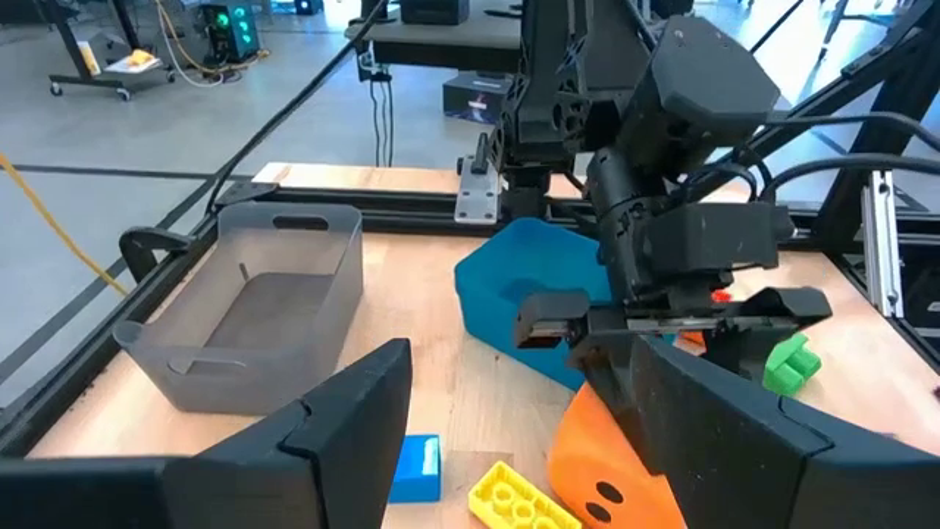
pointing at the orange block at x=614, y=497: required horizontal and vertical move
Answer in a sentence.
Aligning the claw with the orange block at x=614, y=497 in the gripper's own frame takes 0.069m right and 0.157m down.
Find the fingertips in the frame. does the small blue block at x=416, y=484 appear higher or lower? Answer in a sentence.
In the frame, the small blue block at x=416, y=484 appears lower than the fingertips.
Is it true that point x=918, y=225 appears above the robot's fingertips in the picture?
Yes.
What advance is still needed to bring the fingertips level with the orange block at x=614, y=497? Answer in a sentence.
The forward offset of the orange block at x=614, y=497 from the gripper's fingertips along the gripper's pointing direction is 0.111m.
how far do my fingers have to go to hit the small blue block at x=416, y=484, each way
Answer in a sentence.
Seen from the gripper's frame, the fingertips reach the small blue block at x=416, y=484 by moving 0.047m left, 0.176m down and 0.140m forward.
